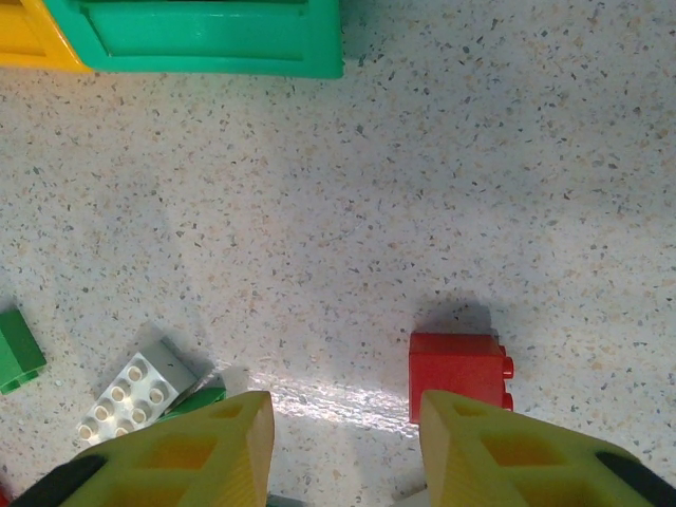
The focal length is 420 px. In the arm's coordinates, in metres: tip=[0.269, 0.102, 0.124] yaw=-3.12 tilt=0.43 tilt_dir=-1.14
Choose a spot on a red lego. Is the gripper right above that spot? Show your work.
Red lego: at (468, 364)
Going straight down, the gripper lands at: (387, 311)
Error right in the image: about 0.036 m
Error up in the image: about -0.016 m
Image right, in the arm's axes = (cos(yaw), sin(yaw)) = (cos(-3.12), sin(-3.12)) = (-1.000, -0.022)
Image up, in the arm's axes = (-sin(yaw), cos(yaw)) = (0.022, -1.000)
Move = error right * image right + error up * image up = 0.036 * (-1.000, -0.022) + (-0.016) * (0.022, -1.000) = (-0.036, 0.015) m
Target = tip + move = (0.269, 0.102) + (-0.036, 0.015) = (0.233, 0.117) m
Distance to move = sqrt((-0.036)^2 + 0.015^2) = 0.039 m
Lined up (within 0.02 m)? 0.039 >= 0.02, so no
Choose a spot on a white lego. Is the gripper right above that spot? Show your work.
White lego: at (153, 379)
Going straight down, the gripper lands at: (387, 311)
Error right in the image: about -0.120 m
Error up in the image: about -0.035 m
Image right, in the arm's axes = (cos(yaw), sin(yaw)) = (cos(-3.12), sin(-3.12)) = (-1.000, -0.022)
Image up, in the arm's axes = (-sin(yaw), cos(yaw)) = (0.022, -1.000)
Move = error right * image right + error up * image up = -0.120 * (-1.000, -0.022) + (-0.035) * (0.022, -1.000) = (0.119, 0.038) m
Target = tip + move = (0.269, 0.102) + (0.119, 0.038) = (0.388, 0.140) m
Distance to move = sqrt(0.119^2 + 0.038^2) = 0.125 m
Lined up (within 0.02 m)? 0.125 >= 0.02, so no
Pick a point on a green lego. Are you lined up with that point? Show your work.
Green lego: at (22, 359)
Going straight down, the gripper lands at: (387, 311)
Error right in the image: about -0.210 m
Error up in the image: about -0.031 m
Image right, in the arm's axes = (cos(yaw), sin(yaw)) = (cos(-3.12), sin(-3.12)) = (-1.000, -0.022)
Image up, in the arm's axes = (-sin(yaw), cos(yaw)) = (0.022, -1.000)
Move = error right * image right + error up * image up = -0.210 * (-1.000, -0.022) + (-0.031) * (0.022, -1.000) = (0.209, 0.036) m
Target = tip + move = (0.269, 0.102) + (0.209, 0.036) = (0.478, 0.138) m
Distance to move = sqrt(0.209^2 + 0.036^2) = 0.212 m
Lined up (within 0.02 m)? 0.212 >= 0.02, so no
